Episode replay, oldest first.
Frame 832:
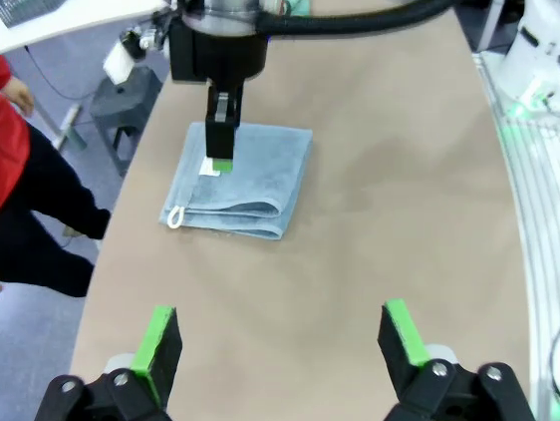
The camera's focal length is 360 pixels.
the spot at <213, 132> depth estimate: 32.5 centimetres
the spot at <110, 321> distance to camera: 42.8 centimetres
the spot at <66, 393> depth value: 7.8 centimetres
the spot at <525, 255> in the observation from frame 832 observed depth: 56.0 centimetres
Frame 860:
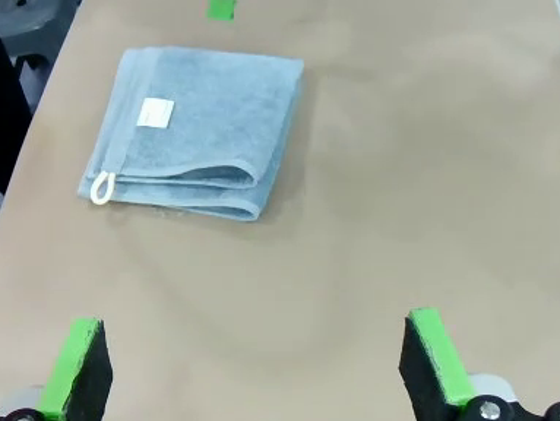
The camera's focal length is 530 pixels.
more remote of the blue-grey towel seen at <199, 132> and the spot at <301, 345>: the blue-grey towel seen at <199, 132>
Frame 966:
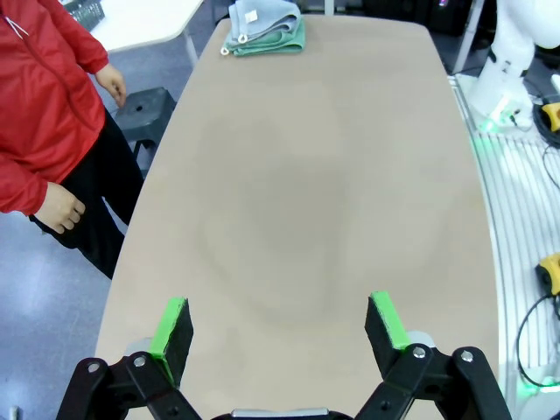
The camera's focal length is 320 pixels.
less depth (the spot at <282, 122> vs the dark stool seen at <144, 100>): the spot at <282, 122>
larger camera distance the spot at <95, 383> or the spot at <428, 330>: the spot at <428, 330>
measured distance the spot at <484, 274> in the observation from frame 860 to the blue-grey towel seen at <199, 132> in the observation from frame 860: 29.4 centimetres
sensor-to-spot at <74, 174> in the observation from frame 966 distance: 65.4 centimetres
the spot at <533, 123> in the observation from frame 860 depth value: 49.8 centimetres
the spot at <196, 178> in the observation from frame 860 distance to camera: 48.0 centimetres
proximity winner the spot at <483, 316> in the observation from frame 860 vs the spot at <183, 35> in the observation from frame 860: the spot at <483, 316> in the observation from frame 860
